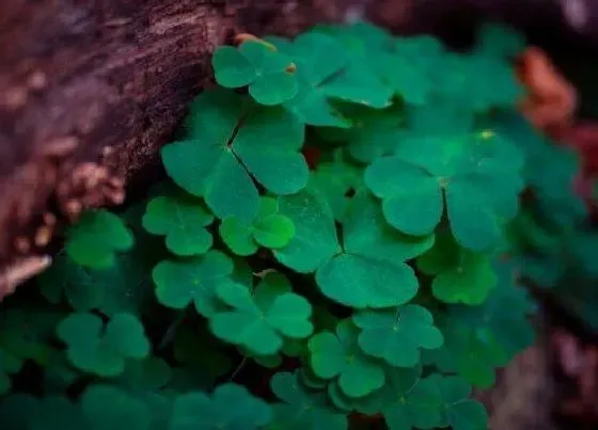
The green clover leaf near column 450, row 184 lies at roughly thirty-one centimetres from the camera.
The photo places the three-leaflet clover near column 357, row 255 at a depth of twenty-nine centimetres.
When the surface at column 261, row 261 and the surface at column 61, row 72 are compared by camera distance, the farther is the surface at column 261, row 261.
